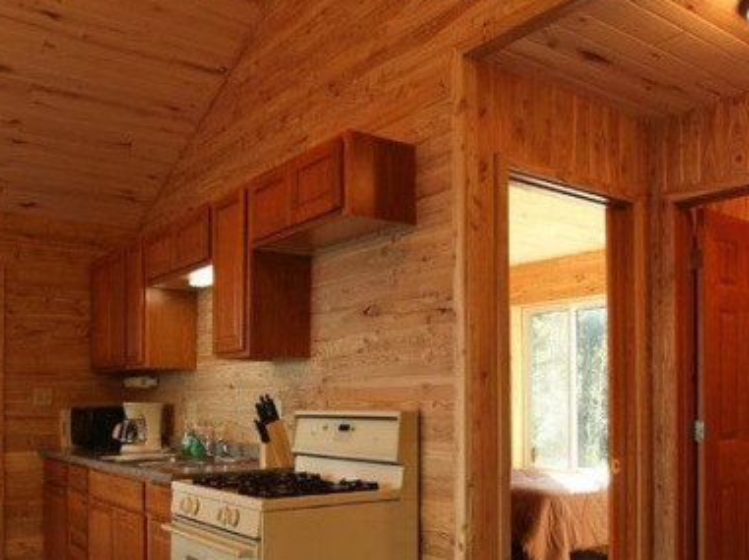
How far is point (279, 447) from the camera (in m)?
3.594
